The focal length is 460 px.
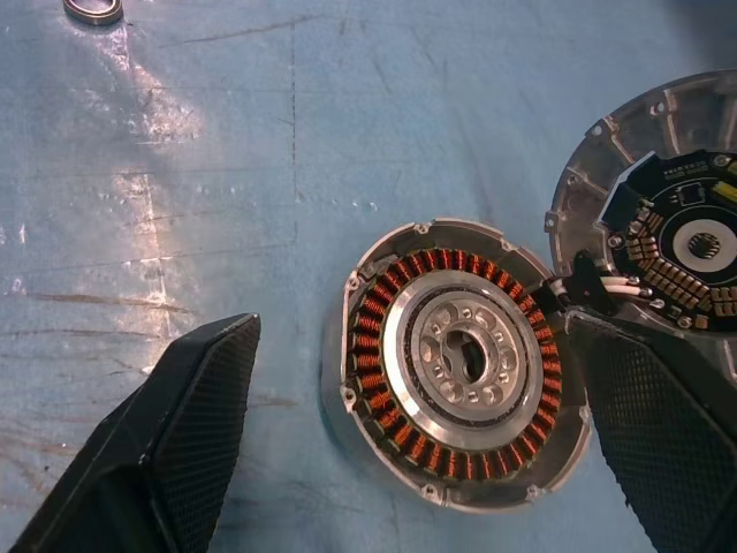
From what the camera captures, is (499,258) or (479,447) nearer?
(479,447)

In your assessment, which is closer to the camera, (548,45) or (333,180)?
(333,180)

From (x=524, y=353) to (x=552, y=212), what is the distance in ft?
0.175

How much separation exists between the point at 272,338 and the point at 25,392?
0.074 metres

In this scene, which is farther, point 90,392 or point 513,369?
point 513,369

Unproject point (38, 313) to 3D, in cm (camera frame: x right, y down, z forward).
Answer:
(-10.1, 1.1, 13.9)

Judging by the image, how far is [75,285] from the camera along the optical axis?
146 millimetres

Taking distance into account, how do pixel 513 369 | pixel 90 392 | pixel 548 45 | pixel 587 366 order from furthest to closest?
pixel 548 45 > pixel 513 369 > pixel 90 392 > pixel 587 366

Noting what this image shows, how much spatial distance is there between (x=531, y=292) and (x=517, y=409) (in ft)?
0.148

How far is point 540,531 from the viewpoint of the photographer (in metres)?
0.177

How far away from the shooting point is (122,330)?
0.147 metres

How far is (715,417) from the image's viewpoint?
0.205 ft

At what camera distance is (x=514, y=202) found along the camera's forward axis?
0.776ft

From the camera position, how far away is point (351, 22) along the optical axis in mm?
238

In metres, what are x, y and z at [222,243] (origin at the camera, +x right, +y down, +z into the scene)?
(-0.052, -0.013, 0.170)

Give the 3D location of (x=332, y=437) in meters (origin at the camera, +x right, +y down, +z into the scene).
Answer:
(-0.011, 0.055, 0.157)

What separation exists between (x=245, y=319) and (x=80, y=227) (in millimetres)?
93

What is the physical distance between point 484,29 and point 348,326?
0.229 metres

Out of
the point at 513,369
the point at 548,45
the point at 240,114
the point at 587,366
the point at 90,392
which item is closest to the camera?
the point at 587,366

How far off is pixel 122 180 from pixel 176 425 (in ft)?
0.425

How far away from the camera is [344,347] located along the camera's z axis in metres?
0.143

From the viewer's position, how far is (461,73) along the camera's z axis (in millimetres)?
257

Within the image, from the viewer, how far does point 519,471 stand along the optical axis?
0.493 ft
